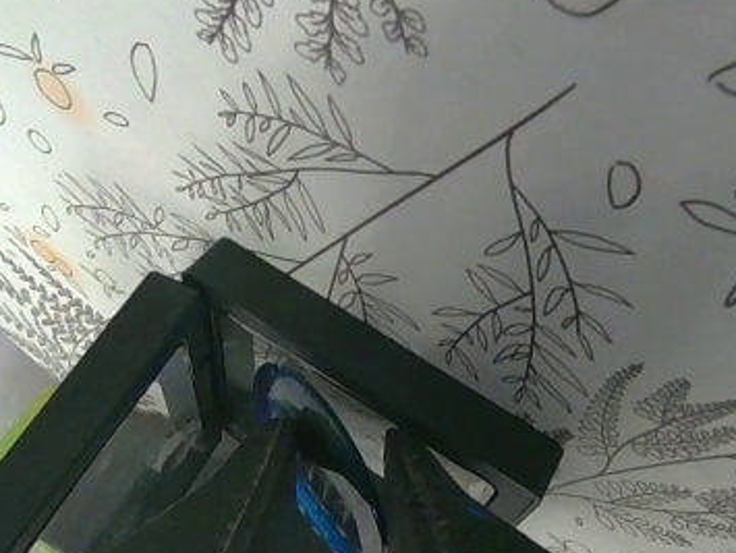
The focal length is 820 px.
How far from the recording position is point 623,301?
0.313 feet

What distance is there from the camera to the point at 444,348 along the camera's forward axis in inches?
5.01

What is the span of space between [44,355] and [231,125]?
212 millimetres

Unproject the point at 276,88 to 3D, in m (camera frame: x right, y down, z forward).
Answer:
(-0.011, -0.023, 0.104)

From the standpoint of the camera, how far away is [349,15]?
8.8 cm

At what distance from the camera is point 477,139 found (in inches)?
3.55

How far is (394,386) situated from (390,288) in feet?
0.06

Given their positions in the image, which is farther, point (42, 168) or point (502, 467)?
point (42, 168)

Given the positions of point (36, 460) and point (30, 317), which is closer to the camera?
point (36, 460)

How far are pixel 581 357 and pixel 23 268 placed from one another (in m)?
0.17

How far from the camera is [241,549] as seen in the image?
0.277 feet

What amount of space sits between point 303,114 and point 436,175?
0.063 feet

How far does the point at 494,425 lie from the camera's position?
0.421ft

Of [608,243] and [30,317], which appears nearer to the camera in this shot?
[608,243]

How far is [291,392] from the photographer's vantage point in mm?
146

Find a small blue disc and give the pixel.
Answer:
(332, 510)

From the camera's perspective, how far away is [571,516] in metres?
0.14

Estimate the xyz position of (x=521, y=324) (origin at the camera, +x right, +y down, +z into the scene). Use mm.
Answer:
(21, 7, 110)
